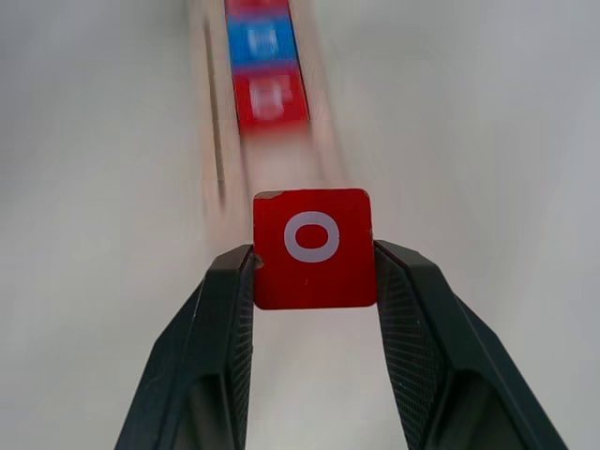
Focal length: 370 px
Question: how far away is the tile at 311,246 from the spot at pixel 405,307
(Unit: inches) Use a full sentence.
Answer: The Euclidean distance from the spot at pixel 405,307 to the tile at 311,246 measures 1.2 inches.

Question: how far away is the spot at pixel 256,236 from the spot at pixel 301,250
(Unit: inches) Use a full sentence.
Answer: The Euclidean distance from the spot at pixel 301,250 to the spot at pixel 256,236 measures 0.5 inches.

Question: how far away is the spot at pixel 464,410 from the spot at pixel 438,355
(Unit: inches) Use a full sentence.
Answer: The Euclidean distance from the spot at pixel 438,355 to the spot at pixel 464,410 measures 0.4 inches.

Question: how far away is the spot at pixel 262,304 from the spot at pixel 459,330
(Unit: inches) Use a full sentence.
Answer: The Euclidean distance from the spot at pixel 459,330 to the spot at pixel 262,304 measures 1.9 inches.

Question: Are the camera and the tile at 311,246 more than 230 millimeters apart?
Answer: No

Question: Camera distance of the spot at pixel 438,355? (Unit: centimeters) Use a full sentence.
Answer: The camera is separated from the spot at pixel 438,355 by 6.0 centimeters.

